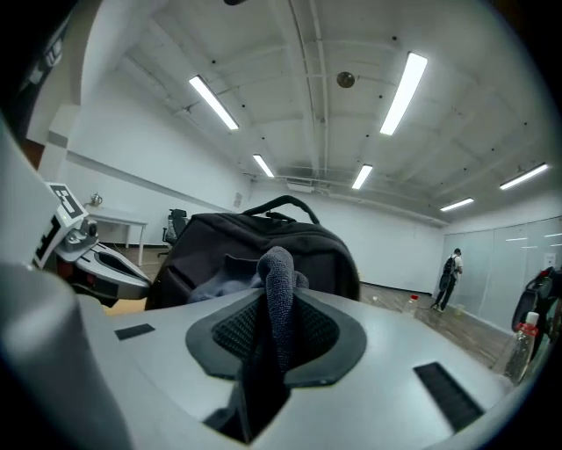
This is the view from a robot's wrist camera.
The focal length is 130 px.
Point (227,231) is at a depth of 0.2 m.
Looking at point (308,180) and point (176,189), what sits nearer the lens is point (176,189).
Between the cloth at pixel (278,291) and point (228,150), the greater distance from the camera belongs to point (228,150).
